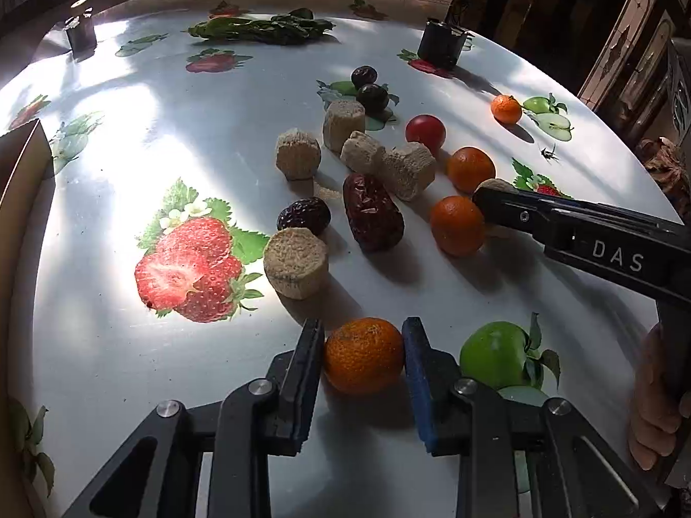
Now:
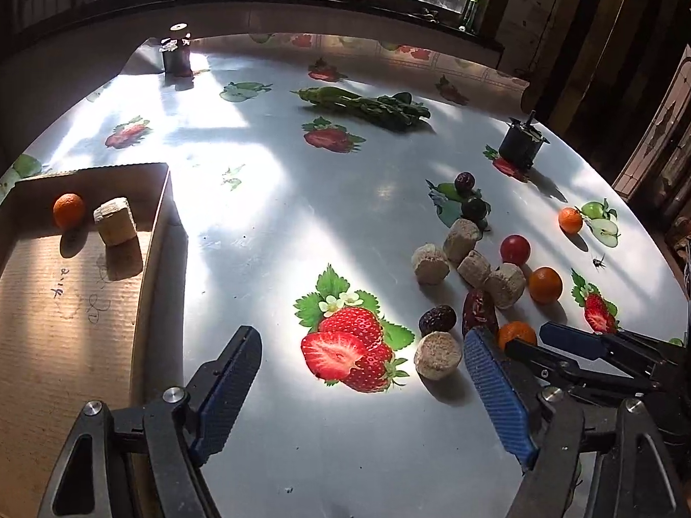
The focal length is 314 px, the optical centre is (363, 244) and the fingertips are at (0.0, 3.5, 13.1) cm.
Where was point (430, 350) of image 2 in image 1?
[277, 254]
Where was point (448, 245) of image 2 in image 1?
[326, 133]
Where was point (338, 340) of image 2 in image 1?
[176, 259]
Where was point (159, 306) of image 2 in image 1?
[24, 258]
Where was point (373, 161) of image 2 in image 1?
[257, 73]
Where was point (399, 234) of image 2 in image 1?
[270, 135]
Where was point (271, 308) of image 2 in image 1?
[111, 235]
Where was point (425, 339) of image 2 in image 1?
[272, 240]
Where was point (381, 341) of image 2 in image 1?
[228, 254]
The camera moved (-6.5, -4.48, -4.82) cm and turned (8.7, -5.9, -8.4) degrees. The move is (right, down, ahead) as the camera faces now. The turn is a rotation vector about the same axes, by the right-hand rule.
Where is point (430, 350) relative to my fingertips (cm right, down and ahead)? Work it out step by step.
Same point in image 1: (277, 254)
Lens distortion: small
Without the rotation = (277, 254) rotated by (-8.7, 5.9, 8.4) degrees = (306, 291)
Disparity in x = 306 - 430 = -124 px
Pixels from centre = 306 - 363 = -57 px
Depth = (focal length * move right - pixels from centre * move ahead) / disparity = (314 * (-6.5) - (-57) * (-4.82)) / (-124) = (-2041 - 274.74) / (-124) = -2315.74 / (-124) = 18.7 cm
Right of the camera: about 4.2 cm
Down from the camera: about 6.7 cm
Offset = (right, down, depth) - fingertips = (4.2, 6.7, 18.7) - (0.0, 3.5, 13.1) = (4.2, 3.2, 5.6) cm
Would the fingertips close on that exact spot? no
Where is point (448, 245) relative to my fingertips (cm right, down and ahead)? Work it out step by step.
Same point in image 1: (326, 133)
Lens distortion: small
Without the rotation = (326, 133) rotated by (-8.7, 5.9, 8.4) degrees = (372, 183)
Disparity in x = 372 - 448 = -76 px
Pixels from centre = 372 - 363 = 9 px
Depth = (focal length * move right - pixels from centre * move ahead) / disparity = (314 * (-6.5) - 9 * (-4.82)) / (-76) = (-2041 - (-43.38)) / (-76) = -1997.62 / (-76) = 26.3 cm
Right of the camera: about 7.3 cm
Down from the camera: about 0.1 cm
Offset = (right, down, depth) - fingertips = (7.3, 0.1, 26.3) - (0.0, 3.5, 13.1) = (7.3, -3.4, 13.2) cm
Would the fingertips close on that exact spot? no
